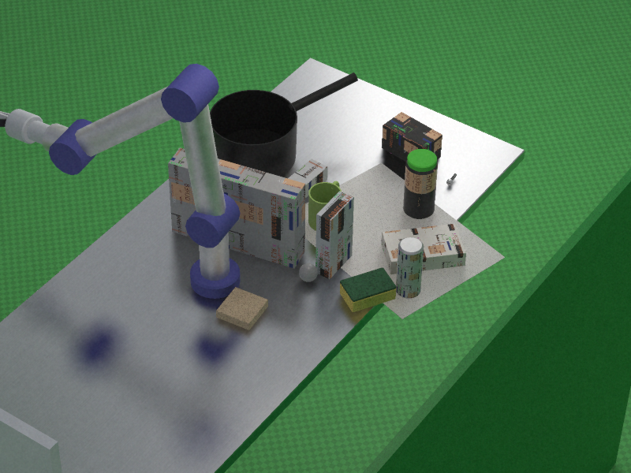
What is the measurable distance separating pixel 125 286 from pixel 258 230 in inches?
12.01

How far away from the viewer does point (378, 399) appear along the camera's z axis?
15.375 ft

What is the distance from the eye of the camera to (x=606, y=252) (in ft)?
12.091

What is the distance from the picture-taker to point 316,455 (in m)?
4.542

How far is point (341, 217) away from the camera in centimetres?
367.4

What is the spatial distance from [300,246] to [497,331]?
0.620 m

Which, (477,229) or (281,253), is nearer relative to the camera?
(281,253)

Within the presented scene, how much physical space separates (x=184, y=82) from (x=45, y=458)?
88.9 cm

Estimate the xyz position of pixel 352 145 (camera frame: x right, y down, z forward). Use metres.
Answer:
(0.087, -0.211, 4.079)

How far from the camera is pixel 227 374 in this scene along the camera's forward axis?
11.625ft

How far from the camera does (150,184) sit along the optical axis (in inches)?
209.37

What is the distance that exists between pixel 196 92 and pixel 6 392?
715mm

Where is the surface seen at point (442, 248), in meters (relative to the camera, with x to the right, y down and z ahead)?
(0.271, 0.026, 3.767)

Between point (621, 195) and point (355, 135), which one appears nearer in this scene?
point (621, 195)

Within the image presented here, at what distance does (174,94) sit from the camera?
3.375 m

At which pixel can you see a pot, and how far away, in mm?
[263, 127], 4108 mm

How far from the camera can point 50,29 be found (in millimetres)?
5892

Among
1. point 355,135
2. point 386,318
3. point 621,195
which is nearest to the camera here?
point 621,195
